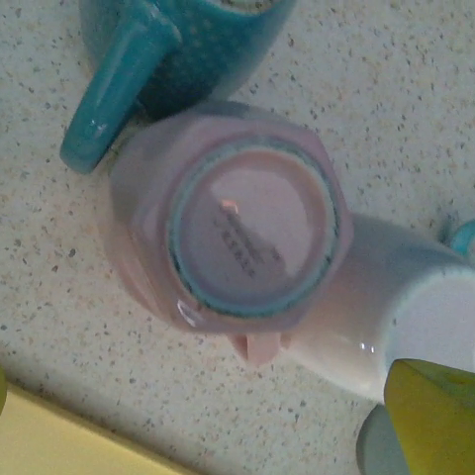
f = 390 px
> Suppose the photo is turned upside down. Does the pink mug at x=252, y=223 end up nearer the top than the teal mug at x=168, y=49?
yes
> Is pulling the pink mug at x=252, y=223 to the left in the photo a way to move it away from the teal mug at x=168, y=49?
no
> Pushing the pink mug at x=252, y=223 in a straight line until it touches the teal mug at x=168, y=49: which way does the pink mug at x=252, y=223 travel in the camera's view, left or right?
left
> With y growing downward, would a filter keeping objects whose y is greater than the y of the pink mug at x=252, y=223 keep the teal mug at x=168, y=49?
no
